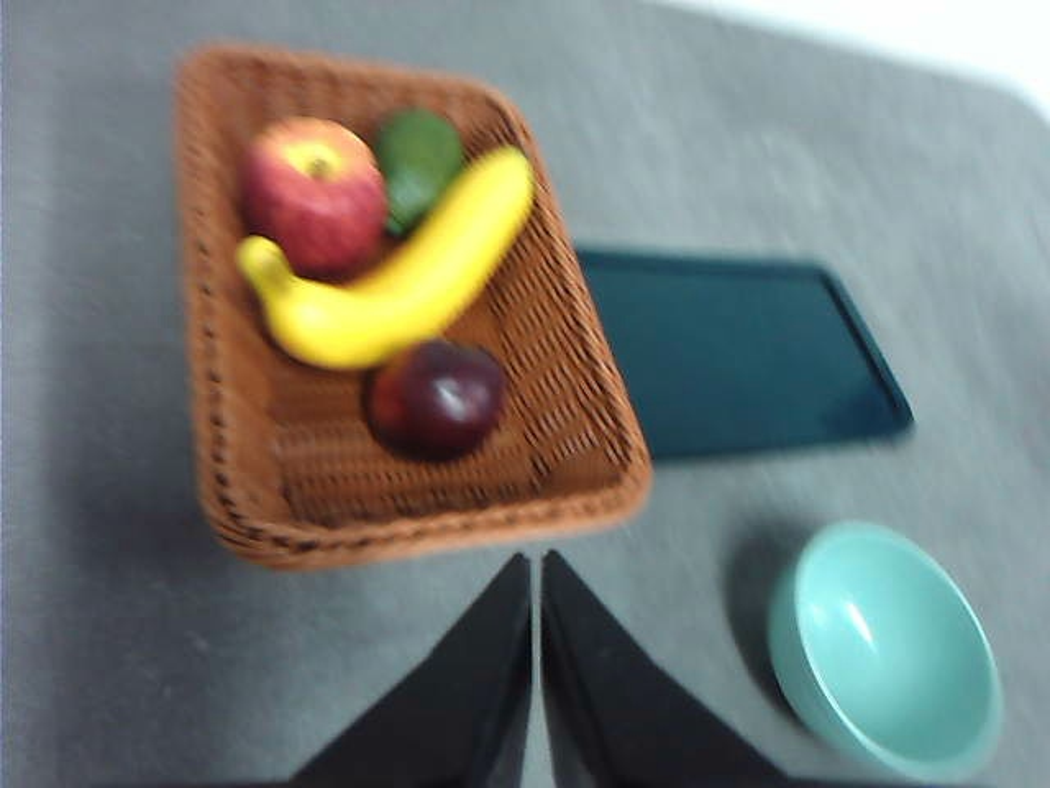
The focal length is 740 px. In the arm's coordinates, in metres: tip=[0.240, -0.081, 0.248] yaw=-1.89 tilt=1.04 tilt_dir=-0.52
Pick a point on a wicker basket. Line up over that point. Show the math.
Wicker basket: at (566, 476)
Spot straight below the gripper: below the image
Gap right in the image: about 0.081 m
Gap up in the image: about 0.144 m
Image right, in the arm's axes = (cos(yaw), sin(yaw)) = (cos(-1.89), sin(-1.89)) = (-0.314, -0.949)
Image up, in the arm's axes = (-sin(yaw), cos(yaw)) = (0.949, -0.314)
Move = gap right * image right + gap up * image up = 0.081 * (-0.314, -0.949) + 0.144 * (0.949, -0.314) = (0.111, -0.122) m
New position = tip + move = (0.240, -0.081) + (0.111, -0.122) = (0.351, -0.203) m
Length of the move = sqrt(0.111^2 + (-0.122)^2) = 0.165 m
Lined up already (within 0.02 m)? 0.165 >= 0.02, so no
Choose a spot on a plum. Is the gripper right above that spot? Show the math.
Plum: at (435, 399)
Spot straight below the gripper: below the image
Gap right in the image: about 0.004 m
Gap up in the image: about 0.146 m
Image right, in the arm's axes = (cos(yaw), sin(yaw)) = (cos(-1.89), sin(-1.89)) = (-0.314, -0.949)
Image up, in the arm's axes = (-sin(yaw), cos(yaw)) = (0.949, -0.314)
Move = gap right * image right + gap up * image up = 0.004 * (-0.314, -0.949) + 0.146 * (0.949, -0.314) = (0.137, -0.050) m
New position = tip + move = (0.240, -0.081) + (0.137, -0.050) = (0.377, -0.131) m
Length of the move = sqrt(0.137^2 + (-0.050)^2) = 0.146 m
Lined up (within 0.02 m)? 0.146 >= 0.02, so no
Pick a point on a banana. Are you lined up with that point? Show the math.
Banana: at (396, 276)
Spot straight below the gripper: below the image
Gap right in the image: about -0.021 m
Gap up in the image: about 0.223 m
Image right, in the arm's axes = (cos(yaw), sin(yaw)) = (cos(-1.89), sin(-1.89)) = (-0.314, -0.949)
Image up, in the arm's axes = (-sin(yaw), cos(yaw)) = (0.949, -0.314)
Move = gap right * image right + gap up * image up = -0.021 * (-0.314, -0.949) + 0.223 * (0.949, -0.314) = (0.218, -0.050) m
New position = tip + move = (0.240, -0.081) + (0.218, -0.050) = (0.458, -0.131) m
Length of the move = sqrt(0.218^2 + (-0.050)^2) = 0.224 m
Lined up (within 0.02 m)? 0.224 >= 0.02, so no
